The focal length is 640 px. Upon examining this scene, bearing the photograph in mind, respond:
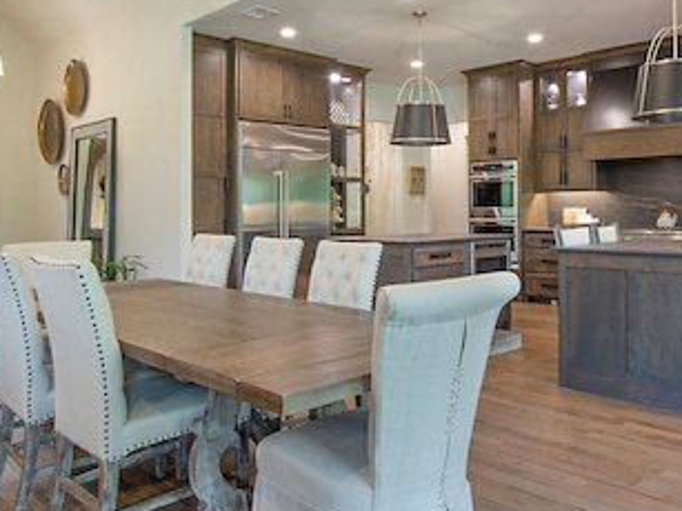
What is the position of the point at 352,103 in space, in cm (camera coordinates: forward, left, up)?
(728, -15, 176)

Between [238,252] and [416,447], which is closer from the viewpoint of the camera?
[416,447]

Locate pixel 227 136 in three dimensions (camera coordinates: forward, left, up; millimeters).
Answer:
(6203, 1052, 1151)

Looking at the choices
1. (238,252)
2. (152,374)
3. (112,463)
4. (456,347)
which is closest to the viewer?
(456,347)

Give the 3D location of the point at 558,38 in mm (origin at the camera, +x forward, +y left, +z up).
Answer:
(6014, -2169, 2152)

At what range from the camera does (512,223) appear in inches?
285

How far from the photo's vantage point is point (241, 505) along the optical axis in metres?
2.19

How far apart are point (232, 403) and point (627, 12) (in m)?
4.77

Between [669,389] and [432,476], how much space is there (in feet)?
7.25

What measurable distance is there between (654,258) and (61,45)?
7.35 metres

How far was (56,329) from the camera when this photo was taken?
88.5 inches

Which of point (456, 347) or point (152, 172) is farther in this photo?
point (152, 172)

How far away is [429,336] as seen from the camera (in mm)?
1524

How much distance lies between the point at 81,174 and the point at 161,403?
19.2ft

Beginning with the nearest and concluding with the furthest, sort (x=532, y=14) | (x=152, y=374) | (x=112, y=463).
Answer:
(x=112, y=463) < (x=152, y=374) < (x=532, y=14)

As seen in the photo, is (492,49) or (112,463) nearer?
(112,463)

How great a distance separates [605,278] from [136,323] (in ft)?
8.15

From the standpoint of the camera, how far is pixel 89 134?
7.22 meters

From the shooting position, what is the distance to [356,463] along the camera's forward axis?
1.71 meters

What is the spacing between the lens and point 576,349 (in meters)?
3.71

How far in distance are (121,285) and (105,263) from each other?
286 centimetres

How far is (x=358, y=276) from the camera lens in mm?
3044

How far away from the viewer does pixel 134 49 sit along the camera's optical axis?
6.41 metres
